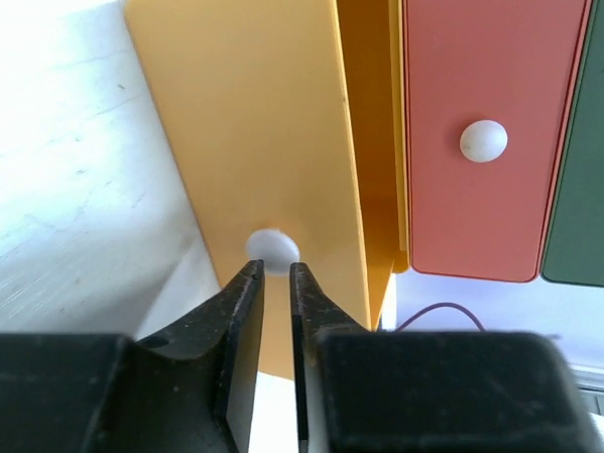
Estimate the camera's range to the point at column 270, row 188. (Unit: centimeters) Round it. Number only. 14
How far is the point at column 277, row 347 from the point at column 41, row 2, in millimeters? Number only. 153
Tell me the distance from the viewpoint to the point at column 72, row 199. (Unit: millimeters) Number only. 108
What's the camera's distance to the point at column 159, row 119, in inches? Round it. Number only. 6
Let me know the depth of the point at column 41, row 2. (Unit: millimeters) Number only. 97
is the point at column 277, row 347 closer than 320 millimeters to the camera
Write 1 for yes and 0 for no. 1
